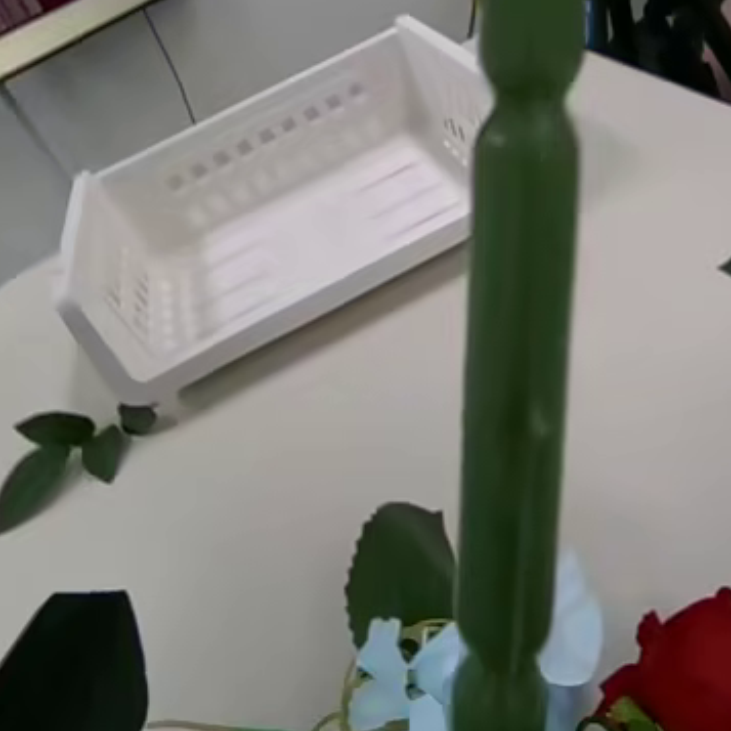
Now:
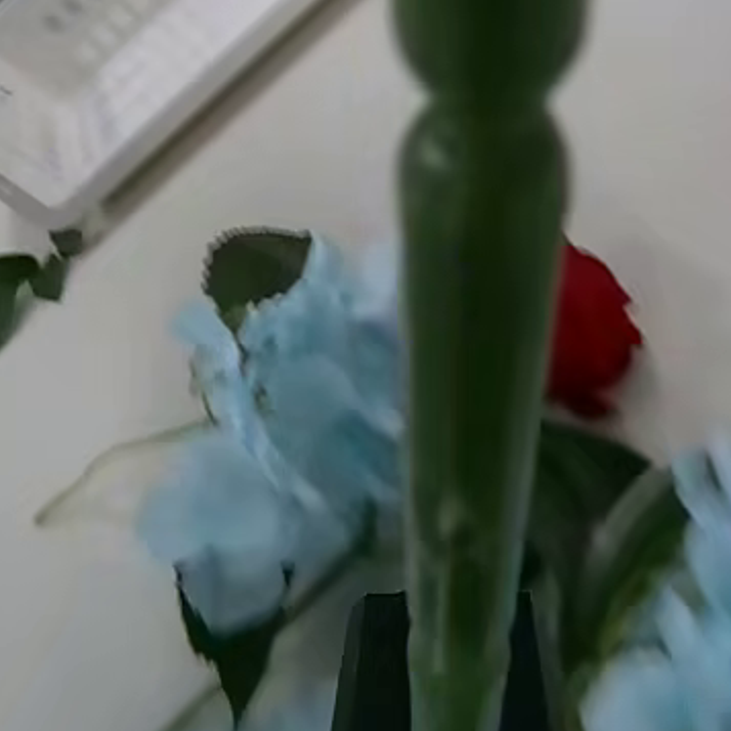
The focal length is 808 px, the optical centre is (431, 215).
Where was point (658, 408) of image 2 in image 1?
out of view
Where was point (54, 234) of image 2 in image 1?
[124, 407]
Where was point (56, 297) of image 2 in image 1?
[107, 478]
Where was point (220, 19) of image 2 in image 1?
[344, 225]
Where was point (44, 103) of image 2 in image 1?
[142, 257]
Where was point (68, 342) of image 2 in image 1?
[111, 538]
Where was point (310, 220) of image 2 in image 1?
[426, 484]
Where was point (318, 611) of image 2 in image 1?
out of view
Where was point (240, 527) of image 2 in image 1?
out of view
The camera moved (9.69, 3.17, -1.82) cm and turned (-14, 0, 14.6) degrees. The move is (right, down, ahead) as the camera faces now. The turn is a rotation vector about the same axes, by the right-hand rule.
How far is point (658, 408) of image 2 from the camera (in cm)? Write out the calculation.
Same point in image 1: out of view, so can't triangulate
Estimated depth ≈ 31.3 cm
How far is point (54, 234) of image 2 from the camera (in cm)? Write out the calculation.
Same point in image 1: (124, 407)
Lens distortion: small
Corrected for the turn = (124, 407) rotated by (14, 0, -14.6) degrees = (167, 276)
Disparity in x = 167 - 54 = 113 px
Pixels from centre = 167 - 431 = -264 px
Depth = (focal length × move right - pixels from centre × move ahead) / disparity = (808 × 9.69 - (-264) × (-1.82)) / 113 = (7829.52 - 480.48) / 113 = 7349.04 / 113 = 65.0 cm
